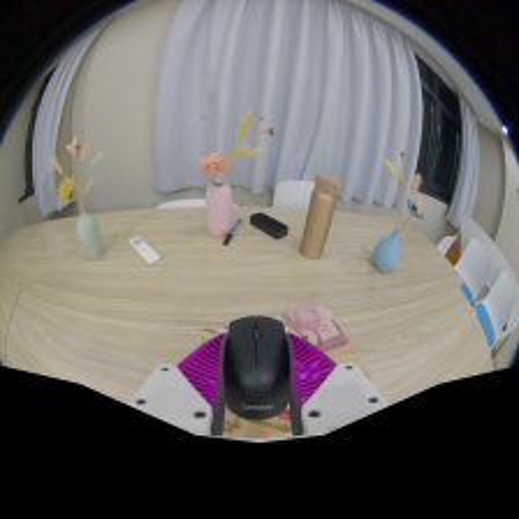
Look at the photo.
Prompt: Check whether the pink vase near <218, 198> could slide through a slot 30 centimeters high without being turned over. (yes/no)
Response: Yes.

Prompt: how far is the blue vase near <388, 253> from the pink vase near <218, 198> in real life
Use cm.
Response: Roughly 46.4 centimeters.

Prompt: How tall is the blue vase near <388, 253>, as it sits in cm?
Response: Roughly 11.7 centimeters.

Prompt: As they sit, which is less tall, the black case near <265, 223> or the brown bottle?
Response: The black case.

